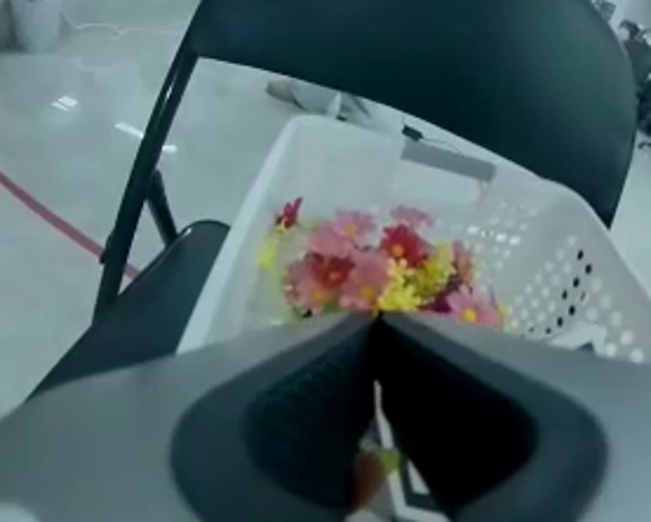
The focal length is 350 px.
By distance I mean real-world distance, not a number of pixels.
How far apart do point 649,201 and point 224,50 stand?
2842 millimetres

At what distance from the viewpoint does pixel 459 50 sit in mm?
252

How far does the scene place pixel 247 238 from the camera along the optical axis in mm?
163

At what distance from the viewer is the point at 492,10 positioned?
0.233 metres

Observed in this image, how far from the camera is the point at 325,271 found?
21.1 centimetres

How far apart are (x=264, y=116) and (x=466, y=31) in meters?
1.314

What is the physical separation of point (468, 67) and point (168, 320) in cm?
36.5

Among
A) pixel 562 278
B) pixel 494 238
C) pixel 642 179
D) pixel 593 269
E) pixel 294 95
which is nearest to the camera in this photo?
pixel 593 269

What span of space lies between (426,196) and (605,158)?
6.81 inches

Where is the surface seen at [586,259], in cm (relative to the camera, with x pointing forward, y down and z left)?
(24.1, 1.2, -20.0)

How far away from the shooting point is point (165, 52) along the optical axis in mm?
1579

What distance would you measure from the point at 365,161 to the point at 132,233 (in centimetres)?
24.0

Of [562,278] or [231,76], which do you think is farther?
[231,76]

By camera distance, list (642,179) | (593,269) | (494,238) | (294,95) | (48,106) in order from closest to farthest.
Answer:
(593,269) < (494,238) < (48,106) < (294,95) < (642,179)

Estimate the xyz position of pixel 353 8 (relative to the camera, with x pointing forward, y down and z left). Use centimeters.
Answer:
(24.9, -21.3, -2.0)

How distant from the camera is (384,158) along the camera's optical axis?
0.255 metres

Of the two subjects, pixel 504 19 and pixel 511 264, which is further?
pixel 511 264

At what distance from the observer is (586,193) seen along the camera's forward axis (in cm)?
26.8

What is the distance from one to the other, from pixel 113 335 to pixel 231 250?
249 mm

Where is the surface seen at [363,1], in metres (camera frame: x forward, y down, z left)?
(0.246, -0.219, -0.028)

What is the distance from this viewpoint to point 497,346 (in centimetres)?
8.4

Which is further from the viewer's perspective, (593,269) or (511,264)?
(511,264)

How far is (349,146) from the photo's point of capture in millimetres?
251
